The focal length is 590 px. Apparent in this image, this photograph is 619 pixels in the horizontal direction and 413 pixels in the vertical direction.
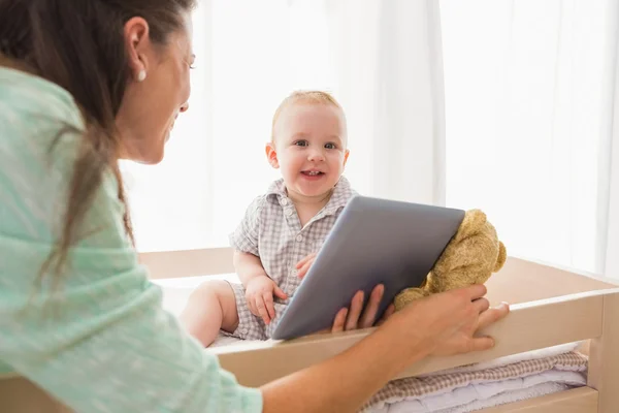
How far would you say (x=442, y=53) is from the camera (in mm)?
1999

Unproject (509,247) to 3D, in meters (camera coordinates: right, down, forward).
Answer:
(0.77, 0.16, 2.28)

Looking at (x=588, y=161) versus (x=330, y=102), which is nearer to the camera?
(x=330, y=102)

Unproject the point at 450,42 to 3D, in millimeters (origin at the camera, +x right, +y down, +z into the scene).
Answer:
(507, -589, 2121)

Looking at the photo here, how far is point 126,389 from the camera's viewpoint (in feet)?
1.69

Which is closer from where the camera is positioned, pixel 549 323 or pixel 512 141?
pixel 549 323

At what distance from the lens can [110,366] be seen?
51 centimetres

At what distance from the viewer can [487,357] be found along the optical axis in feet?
3.00

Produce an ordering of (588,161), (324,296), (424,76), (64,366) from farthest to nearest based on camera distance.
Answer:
(588,161) → (424,76) → (324,296) → (64,366)

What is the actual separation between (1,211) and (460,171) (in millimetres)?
1910

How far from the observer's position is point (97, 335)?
503 mm

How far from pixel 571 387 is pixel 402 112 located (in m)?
1.13

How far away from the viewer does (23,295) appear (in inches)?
18.8

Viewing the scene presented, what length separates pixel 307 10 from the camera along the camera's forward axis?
5.89 feet

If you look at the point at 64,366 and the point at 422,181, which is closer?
the point at 64,366

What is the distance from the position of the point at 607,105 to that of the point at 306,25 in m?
1.25

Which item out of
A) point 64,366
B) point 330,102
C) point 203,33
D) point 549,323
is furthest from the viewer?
point 203,33

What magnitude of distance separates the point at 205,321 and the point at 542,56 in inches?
69.6

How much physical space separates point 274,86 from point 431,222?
1031mm

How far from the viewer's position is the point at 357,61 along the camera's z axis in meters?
1.87

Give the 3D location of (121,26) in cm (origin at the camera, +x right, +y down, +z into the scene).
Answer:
(-20, -19, 63)

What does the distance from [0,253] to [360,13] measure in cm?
158

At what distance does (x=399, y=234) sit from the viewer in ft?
2.68
